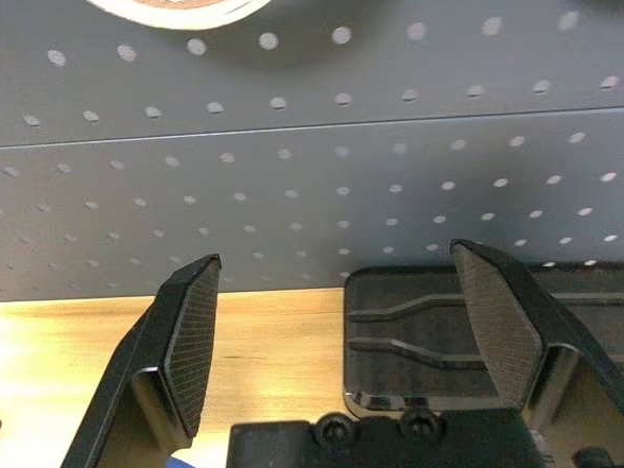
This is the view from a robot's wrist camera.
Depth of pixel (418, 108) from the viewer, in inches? The depth is 8.6 in.
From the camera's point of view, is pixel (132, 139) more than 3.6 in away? yes
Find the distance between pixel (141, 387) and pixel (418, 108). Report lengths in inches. Somewhere around 7.5 in.
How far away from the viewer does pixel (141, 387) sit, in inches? It's about 3.0 in away.
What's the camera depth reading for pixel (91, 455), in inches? I'd say 2.4 in.
